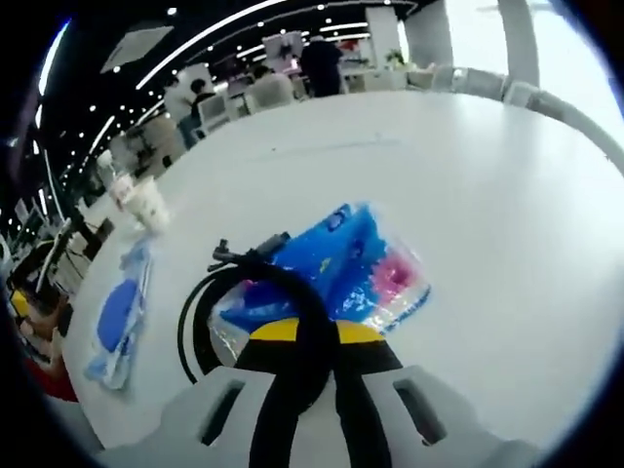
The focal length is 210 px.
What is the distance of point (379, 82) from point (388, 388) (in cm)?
306.9

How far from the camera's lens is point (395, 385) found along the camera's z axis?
2.14 inches

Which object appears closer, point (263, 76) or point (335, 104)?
point (335, 104)

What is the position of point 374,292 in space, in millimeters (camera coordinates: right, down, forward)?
(38, 41, 129)

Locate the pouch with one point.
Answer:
(116, 317)

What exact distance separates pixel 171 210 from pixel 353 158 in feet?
1.092

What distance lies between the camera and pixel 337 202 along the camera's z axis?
0.698 ft

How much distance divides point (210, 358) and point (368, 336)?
0.315ft

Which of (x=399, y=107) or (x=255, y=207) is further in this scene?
(x=399, y=107)

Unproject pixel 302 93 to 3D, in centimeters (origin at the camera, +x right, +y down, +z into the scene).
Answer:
(-18.2, -177.4, 226.0)

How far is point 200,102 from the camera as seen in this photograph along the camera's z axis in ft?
6.501

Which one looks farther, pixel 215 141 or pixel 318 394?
pixel 215 141

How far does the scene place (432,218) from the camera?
0.167 m

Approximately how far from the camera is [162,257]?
0.721ft

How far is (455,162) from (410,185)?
9.8cm

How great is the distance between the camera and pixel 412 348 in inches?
3.91

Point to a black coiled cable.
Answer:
[203,317]

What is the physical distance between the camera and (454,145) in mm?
256

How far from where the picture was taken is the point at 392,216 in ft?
0.591
